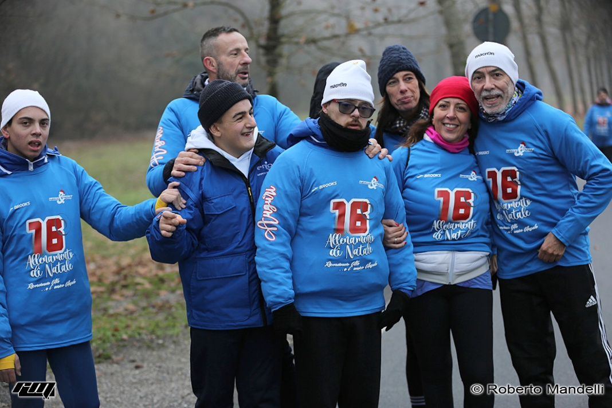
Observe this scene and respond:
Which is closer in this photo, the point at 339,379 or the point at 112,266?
the point at 339,379

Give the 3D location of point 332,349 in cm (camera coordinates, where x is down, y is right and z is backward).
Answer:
(77, 14, -330)

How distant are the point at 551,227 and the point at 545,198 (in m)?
0.18

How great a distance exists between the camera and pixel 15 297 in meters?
3.38

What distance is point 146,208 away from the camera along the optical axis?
11.9 ft

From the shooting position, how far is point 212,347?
3.42 meters

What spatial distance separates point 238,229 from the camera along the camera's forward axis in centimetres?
342

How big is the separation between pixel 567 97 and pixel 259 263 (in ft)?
233

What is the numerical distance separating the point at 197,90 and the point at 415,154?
1549 mm

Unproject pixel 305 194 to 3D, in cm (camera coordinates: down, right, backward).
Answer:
(-5, 0, -330)

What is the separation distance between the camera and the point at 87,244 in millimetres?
12109

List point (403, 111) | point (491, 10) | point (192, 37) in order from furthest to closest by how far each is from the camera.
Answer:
point (192, 37) > point (491, 10) > point (403, 111)

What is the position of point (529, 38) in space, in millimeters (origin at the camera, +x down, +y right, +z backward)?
(-9631, 13037, -36312)

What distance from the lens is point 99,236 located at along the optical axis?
1318 centimetres

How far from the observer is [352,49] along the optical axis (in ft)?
32.6

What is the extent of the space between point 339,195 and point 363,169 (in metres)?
0.22

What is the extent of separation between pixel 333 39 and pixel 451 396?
6633 mm

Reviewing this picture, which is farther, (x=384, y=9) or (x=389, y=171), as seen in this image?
(x=384, y=9)

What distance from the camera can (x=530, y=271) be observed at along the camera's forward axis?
12.1 ft

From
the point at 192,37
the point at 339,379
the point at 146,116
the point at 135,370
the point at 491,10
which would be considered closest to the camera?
the point at 339,379

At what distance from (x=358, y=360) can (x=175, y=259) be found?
113 centimetres

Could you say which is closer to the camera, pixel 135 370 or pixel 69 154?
pixel 135 370

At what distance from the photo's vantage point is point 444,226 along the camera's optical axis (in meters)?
3.66
